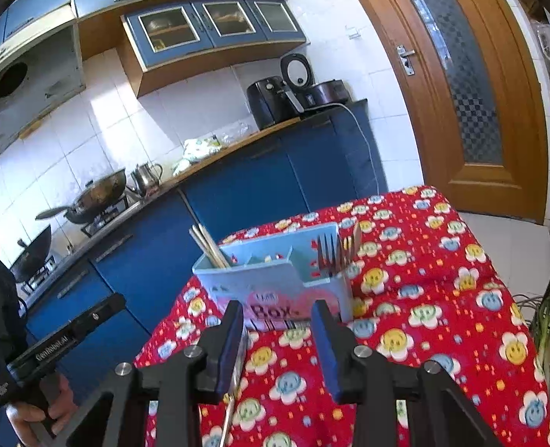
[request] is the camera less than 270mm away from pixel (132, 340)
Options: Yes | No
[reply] No
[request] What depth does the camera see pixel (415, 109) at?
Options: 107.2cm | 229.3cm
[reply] 107.2cm
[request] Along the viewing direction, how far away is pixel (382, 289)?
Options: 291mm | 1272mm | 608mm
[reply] 291mm
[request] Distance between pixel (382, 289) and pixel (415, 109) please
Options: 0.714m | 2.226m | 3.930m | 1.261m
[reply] 1.261m
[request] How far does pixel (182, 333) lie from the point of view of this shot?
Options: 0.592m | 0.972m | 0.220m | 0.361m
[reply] 0.361m
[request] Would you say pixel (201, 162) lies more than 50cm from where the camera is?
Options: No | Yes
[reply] Yes
